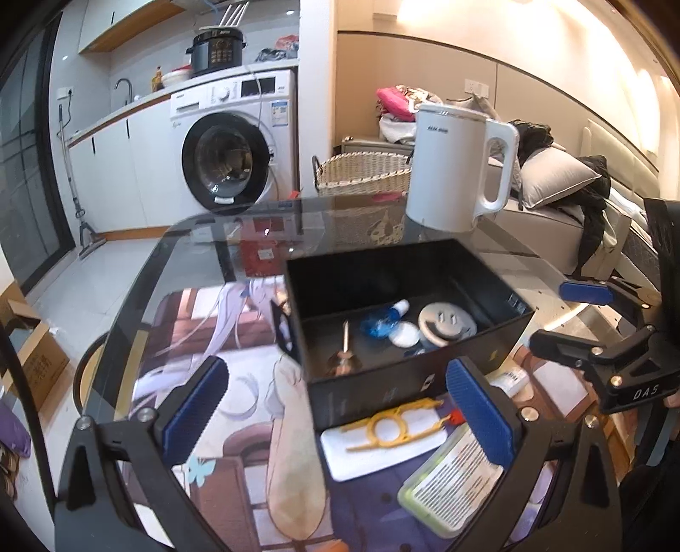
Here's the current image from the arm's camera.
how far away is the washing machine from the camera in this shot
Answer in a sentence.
The estimated depth of the washing machine from the camera is 1117 millimeters.
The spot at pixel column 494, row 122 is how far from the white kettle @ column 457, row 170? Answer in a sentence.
The real-world distance between the white kettle @ column 457, row 170 and the spot at pixel column 494, row 122 is approximately 115 millimeters.
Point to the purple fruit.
I can't spot any purple fruit.
